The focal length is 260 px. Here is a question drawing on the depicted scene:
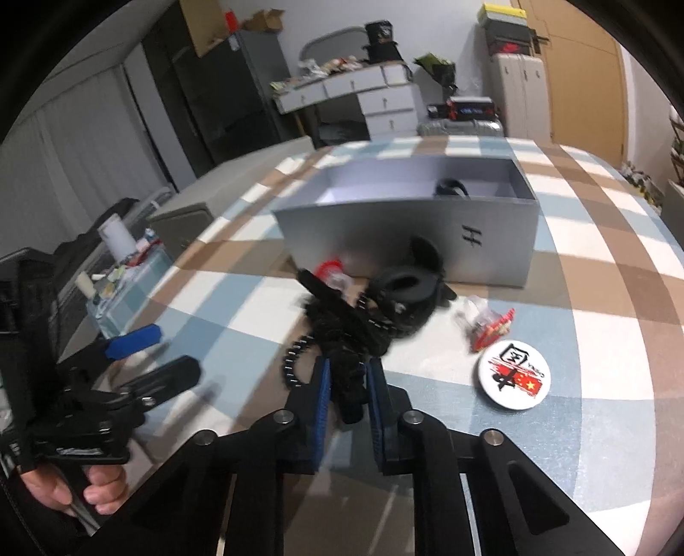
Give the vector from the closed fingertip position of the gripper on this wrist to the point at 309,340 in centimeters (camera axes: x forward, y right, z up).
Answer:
(3.6, -2.6, 0.9)

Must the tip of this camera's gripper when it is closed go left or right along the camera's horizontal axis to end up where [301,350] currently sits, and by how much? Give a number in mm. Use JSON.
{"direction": "left", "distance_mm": 31}

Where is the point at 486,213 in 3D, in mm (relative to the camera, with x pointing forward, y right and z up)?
(128, 77, 47)

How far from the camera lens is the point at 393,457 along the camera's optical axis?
0.212ft

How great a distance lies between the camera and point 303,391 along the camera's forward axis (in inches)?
3.67

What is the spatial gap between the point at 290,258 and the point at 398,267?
135 millimetres

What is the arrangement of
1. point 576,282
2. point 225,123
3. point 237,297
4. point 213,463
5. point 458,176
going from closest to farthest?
point 213,463 < point 576,282 < point 458,176 < point 237,297 < point 225,123

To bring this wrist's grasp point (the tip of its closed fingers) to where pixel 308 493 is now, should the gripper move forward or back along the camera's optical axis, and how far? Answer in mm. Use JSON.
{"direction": "back", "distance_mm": 29}

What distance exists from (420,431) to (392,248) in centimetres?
12.5

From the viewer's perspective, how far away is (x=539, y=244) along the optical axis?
0.580 ft

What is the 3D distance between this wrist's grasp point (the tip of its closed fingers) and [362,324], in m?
0.027

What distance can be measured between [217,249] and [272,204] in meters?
0.119

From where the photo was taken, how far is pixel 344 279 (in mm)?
192

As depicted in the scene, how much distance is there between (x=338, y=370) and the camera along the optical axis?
11.6cm

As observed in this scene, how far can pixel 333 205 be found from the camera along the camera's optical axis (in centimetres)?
16.3

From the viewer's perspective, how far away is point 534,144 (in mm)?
365

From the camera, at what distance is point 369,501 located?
93mm

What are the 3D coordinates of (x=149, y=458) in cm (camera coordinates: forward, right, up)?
(12.4, -14.7, -11.8)

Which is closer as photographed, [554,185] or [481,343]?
[481,343]

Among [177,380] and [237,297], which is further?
[237,297]

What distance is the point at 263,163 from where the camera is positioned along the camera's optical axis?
1.608ft

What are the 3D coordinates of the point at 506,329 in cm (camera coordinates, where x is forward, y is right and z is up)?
(12.9, 8.8, -1.8)

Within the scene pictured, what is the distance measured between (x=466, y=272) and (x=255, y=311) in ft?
0.537

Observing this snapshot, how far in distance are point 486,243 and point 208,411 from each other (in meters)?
0.208

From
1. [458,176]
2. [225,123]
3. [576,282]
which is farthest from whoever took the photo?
[225,123]

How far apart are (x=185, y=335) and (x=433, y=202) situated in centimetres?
23.2

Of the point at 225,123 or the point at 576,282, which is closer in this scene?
the point at 576,282
